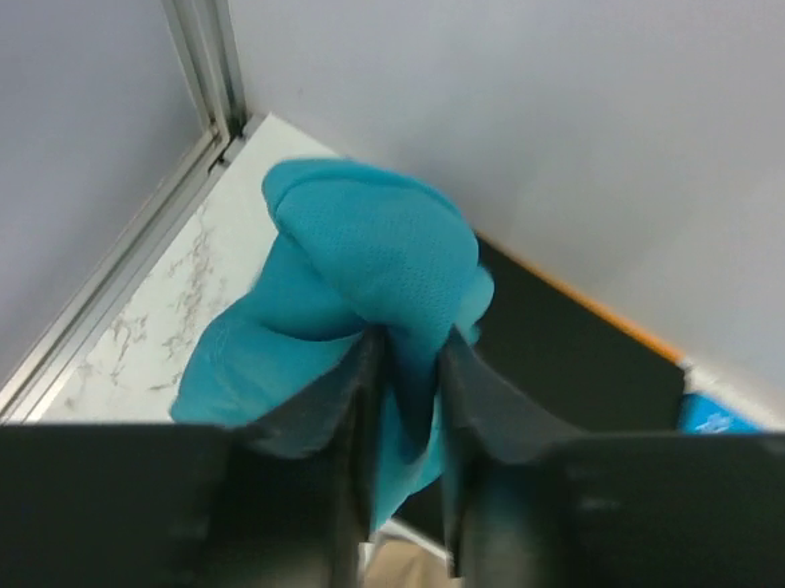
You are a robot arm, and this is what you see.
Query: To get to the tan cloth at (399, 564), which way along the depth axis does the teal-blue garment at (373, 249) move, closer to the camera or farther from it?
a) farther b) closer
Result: a)
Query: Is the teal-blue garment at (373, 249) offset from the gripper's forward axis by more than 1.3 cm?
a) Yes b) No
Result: a)
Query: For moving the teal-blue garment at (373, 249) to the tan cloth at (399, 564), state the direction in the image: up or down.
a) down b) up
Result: a)
